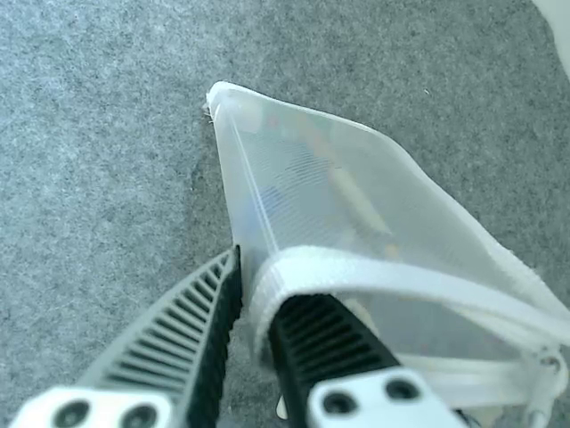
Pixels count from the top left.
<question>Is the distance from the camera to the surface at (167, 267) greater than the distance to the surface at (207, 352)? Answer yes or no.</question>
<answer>yes</answer>
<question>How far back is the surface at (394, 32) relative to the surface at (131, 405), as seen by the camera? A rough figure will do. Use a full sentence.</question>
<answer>The depth of the surface at (394, 32) exceeds that of the surface at (131, 405) by 0.21 m.</answer>
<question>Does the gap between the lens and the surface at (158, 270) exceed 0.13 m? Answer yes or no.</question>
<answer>yes</answer>
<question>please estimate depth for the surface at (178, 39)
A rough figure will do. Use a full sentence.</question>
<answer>The scene depth at the surface at (178, 39) is 0.25 m.</answer>
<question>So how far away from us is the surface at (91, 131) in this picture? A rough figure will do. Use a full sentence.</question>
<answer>The z-distance from the camera to the surface at (91, 131) is 0.24 m.</answer>
